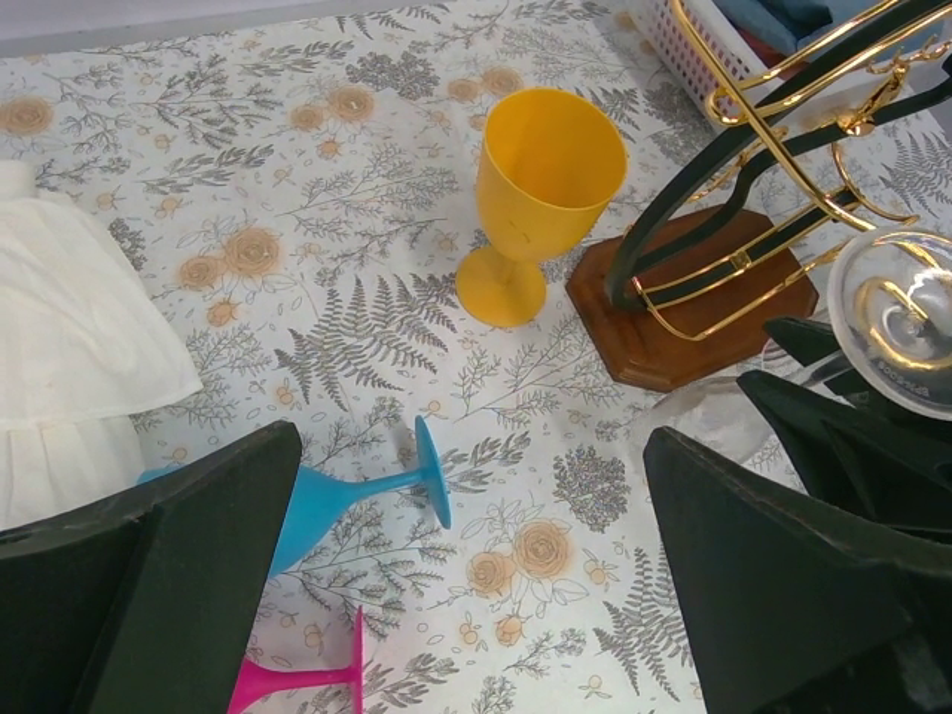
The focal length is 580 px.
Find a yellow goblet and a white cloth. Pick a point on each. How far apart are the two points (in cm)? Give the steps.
Yellow goblet: at (554, 162), depth ~ 36.9 cm
White cloth: at (91, 356), depth ~ 38.0 cm
Difference in the image plane ~ 32.9 cm
Depth difference = 38.0 - 36.9 = 1.1 cm
Distance = sqrt(difference in the image plane**2 + depth difference**2) = sqrt(32.9**2 + 1.1**2) = 32.9 cm
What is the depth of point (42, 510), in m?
0.329
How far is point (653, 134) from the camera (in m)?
0.558
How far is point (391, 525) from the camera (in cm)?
39.3
